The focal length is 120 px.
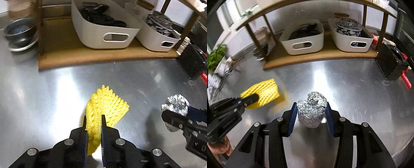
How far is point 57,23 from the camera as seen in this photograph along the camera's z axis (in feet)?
0.98

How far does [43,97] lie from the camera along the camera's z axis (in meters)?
0.18

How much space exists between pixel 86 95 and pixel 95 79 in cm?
3.9

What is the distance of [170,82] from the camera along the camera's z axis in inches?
10.96

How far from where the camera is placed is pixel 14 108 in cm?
15.0

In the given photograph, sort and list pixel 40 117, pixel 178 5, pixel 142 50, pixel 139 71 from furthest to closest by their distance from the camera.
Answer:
pixel 178 5 > pixel 142 50 > pixel 139 71 > pixel 40 117

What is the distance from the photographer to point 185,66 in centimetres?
33.2

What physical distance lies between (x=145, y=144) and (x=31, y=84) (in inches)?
8.72

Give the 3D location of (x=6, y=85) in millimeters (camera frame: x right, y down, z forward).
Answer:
(-176, 0, 166)

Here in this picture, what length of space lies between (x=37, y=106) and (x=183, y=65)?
0.43 metres

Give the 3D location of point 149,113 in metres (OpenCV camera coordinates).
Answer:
(0.089, 0.055, 0.209)

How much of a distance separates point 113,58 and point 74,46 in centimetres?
8.9

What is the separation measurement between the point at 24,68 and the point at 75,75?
4.12 inches

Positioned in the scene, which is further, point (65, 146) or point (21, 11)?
point (21, 11)

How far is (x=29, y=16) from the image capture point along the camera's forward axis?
21.8cm

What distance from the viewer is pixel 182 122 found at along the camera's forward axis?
12.0 cm

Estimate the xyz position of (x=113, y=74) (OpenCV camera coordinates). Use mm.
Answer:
(21, -19, 240)

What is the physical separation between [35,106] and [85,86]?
9.3cm

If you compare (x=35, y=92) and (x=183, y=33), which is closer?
(x=35, y=92)

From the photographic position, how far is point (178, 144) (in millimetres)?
184

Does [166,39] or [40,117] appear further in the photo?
[166,39]

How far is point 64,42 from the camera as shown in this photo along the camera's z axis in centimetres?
25.2

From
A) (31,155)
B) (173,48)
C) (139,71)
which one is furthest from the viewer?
(173,48)
